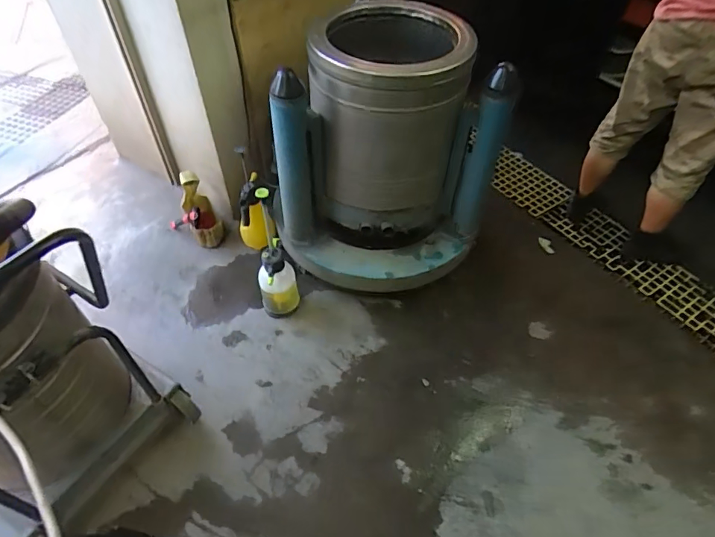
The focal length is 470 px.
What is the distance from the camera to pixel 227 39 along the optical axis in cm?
148.2

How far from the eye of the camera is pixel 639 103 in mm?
1548

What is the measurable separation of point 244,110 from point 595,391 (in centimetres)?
150.5

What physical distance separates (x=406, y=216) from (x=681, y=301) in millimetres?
1052

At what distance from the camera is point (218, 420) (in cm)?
138.6

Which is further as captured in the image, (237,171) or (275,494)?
(237,171)

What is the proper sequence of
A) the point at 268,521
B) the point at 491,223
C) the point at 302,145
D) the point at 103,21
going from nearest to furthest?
the point at 268,521, the point at 302,145, the point at 103,21, the point at 491,223

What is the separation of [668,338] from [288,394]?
1.302 m

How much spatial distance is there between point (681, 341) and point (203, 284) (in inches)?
66.65

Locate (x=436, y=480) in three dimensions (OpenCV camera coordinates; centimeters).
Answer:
(21.9, 58.8, 129.7)

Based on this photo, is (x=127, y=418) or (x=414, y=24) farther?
(x=414, y=24)

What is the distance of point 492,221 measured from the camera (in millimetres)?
1953

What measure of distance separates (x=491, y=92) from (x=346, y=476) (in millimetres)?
1145

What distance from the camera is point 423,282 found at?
63.00 inches

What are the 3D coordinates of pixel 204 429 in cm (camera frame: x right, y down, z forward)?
(-44.6, 47.1, 135.7)

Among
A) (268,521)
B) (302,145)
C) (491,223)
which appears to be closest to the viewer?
(268,521)

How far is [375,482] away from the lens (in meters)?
1.299

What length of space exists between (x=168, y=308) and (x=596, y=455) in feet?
4.750

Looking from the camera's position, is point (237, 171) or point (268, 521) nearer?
point (268, 521)

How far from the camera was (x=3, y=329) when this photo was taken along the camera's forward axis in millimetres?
878

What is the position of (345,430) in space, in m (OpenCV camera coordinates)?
(-0.036, 0.480, 1.383)

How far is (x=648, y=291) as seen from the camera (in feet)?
5.680

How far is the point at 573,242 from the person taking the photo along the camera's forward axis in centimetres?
189.0
